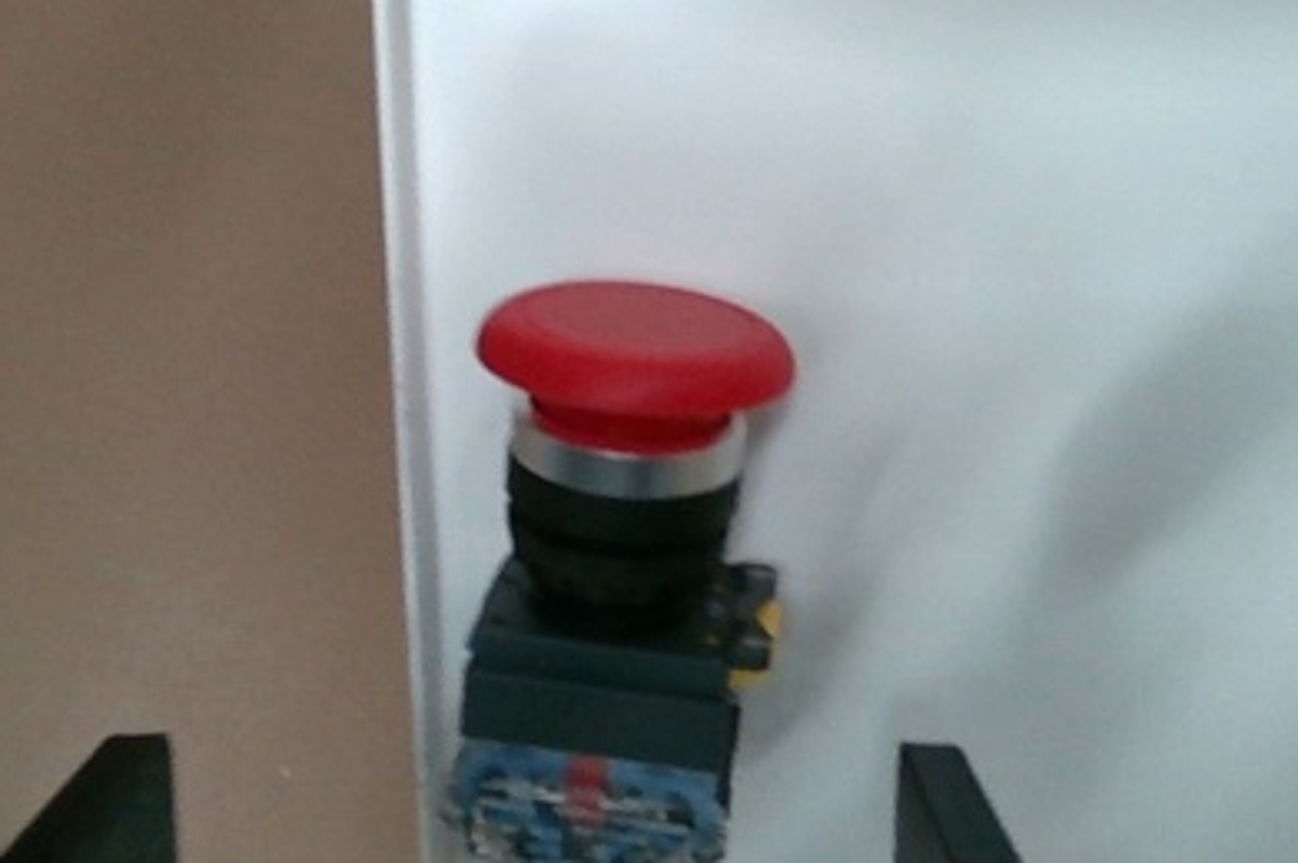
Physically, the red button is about 4.9 centimetres in length.
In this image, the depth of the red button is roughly 20.4 centimetres.
